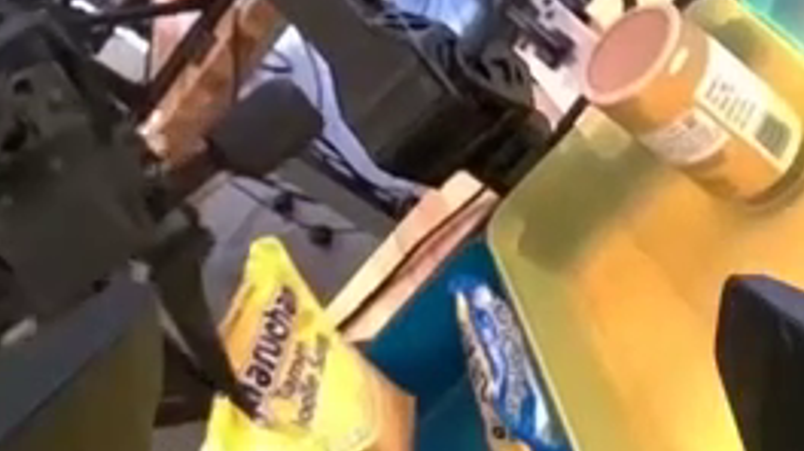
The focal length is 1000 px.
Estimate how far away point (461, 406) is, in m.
0.619
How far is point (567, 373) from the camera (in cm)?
48.4
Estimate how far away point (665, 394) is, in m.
0.492
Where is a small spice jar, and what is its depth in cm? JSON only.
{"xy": [665, 80], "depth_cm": 44.6}
